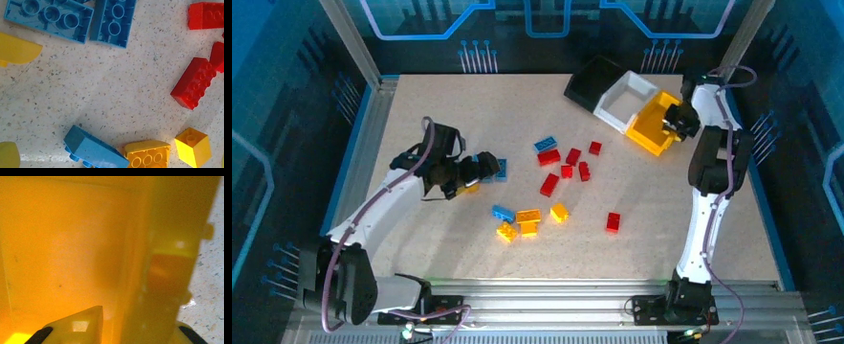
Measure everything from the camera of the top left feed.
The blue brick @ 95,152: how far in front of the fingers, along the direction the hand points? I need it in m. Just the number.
0.071
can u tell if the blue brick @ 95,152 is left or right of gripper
left
